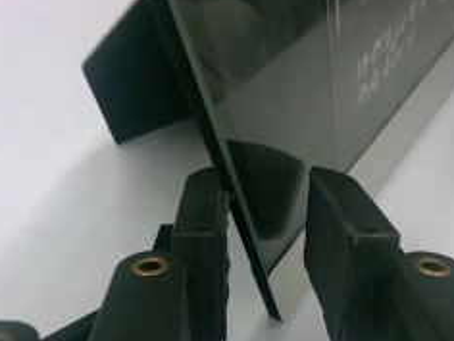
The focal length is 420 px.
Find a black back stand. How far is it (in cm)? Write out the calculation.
Position in the image: (133, 78)
Edges: (112, 30), (152, 130)
Size in pixels = √((152 - 112)² + (130 - 30)²) = 108 px
Real size ≈ 4.1 cm
Depth = focal length × real size / size in pixels = 420 × 4.1 / 108 = 15.9 cm
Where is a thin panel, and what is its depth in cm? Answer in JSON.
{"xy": [297, 78], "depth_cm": 9.0}
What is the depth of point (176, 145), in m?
0.170
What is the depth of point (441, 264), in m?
0.075
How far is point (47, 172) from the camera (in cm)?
16.5
